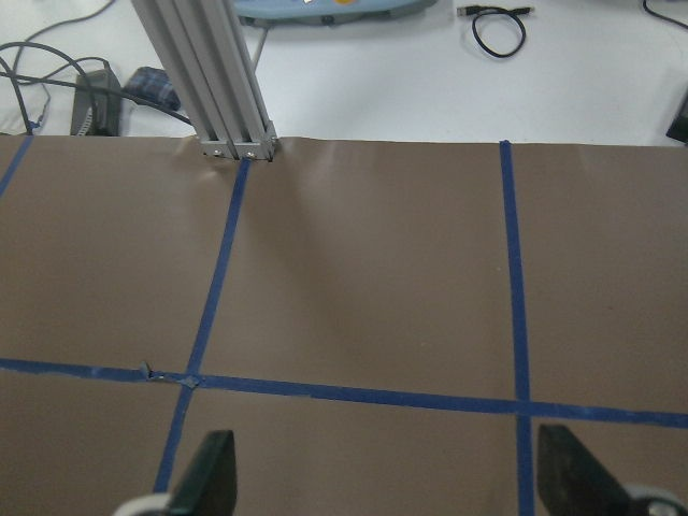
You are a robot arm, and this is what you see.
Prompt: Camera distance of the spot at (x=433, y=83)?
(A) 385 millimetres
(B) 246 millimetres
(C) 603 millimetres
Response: C

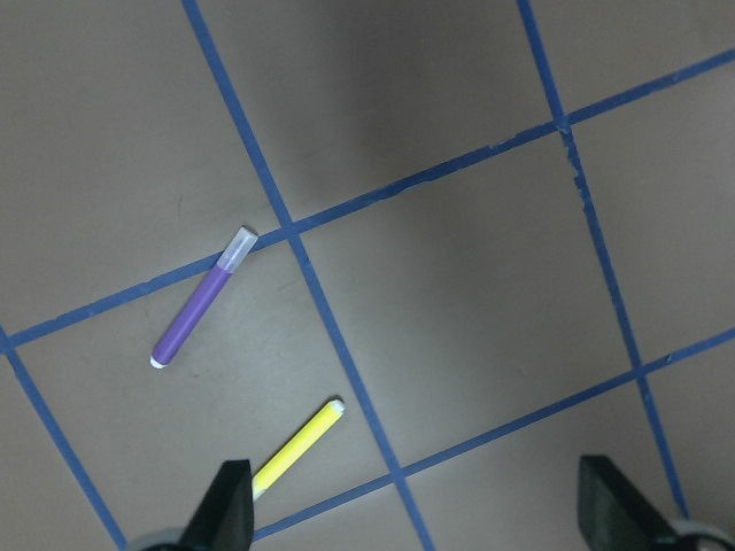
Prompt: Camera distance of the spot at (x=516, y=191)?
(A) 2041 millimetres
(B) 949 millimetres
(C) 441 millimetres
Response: C

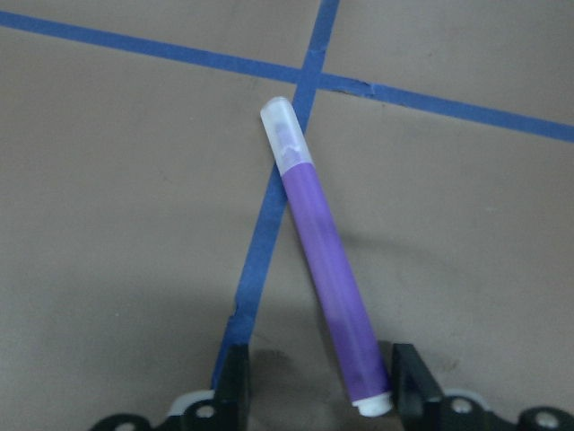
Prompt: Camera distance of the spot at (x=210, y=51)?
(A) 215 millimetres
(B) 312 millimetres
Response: A

